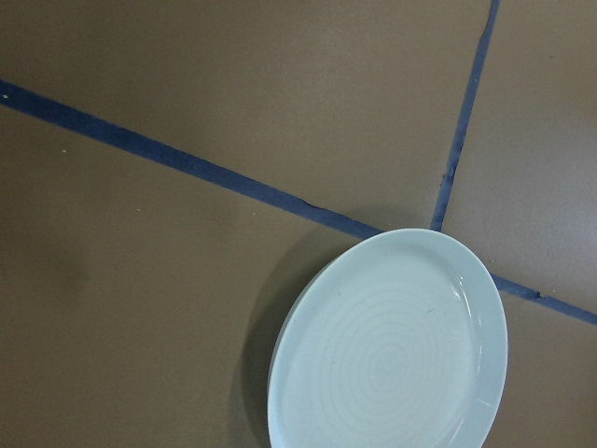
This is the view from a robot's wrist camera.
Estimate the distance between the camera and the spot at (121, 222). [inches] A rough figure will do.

8 inches

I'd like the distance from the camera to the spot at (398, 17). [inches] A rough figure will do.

11 inches

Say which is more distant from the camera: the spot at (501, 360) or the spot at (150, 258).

the spot at (501, 360)

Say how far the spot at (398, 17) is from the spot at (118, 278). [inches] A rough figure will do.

9 inches

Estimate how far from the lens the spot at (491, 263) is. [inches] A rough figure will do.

13 inches

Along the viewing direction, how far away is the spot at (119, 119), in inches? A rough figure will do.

8 inches

